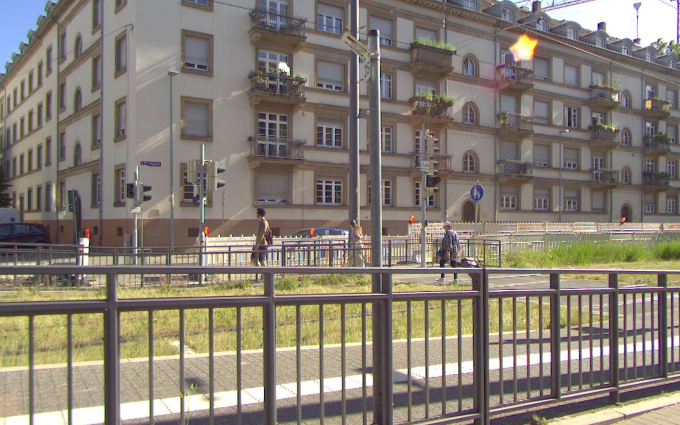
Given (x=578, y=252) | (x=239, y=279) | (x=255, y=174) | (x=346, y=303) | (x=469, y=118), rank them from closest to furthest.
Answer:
(x=346, y=303) → (x=239, y=279) → (x=578, y=252) → (x=255, y=174) → (x=469, y=118)

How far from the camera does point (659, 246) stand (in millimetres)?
23224

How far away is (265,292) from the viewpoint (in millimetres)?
10619

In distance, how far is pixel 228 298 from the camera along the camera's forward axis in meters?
9.69

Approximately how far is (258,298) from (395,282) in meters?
3.79

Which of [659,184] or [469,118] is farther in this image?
[659,184]

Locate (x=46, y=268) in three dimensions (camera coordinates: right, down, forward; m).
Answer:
(-6.76, 1.23, 11.42)

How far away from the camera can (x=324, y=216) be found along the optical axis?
2923cm

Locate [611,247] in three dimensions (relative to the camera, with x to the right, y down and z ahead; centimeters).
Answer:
(1115, 140, 2196)

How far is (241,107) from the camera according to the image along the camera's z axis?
2639 cm

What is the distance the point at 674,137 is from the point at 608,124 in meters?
12.4

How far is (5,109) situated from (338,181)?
39110 millimetres

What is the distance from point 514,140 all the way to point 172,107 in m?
25.0

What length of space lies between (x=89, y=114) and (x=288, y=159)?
38.3 ft

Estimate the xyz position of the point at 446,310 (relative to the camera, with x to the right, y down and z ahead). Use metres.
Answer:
(1.74, 1.55, 8.59)

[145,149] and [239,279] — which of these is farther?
[145,149]

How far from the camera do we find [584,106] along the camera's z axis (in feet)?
141

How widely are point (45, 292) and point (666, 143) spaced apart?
2151 inches

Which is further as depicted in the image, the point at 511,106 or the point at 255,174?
the point at 511,106

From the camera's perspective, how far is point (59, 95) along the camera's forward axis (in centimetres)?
3368

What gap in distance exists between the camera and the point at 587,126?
42.8 metres

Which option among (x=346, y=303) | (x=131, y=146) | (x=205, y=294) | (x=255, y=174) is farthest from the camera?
(x=255, y=174)

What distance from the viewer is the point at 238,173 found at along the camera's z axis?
26.4 m
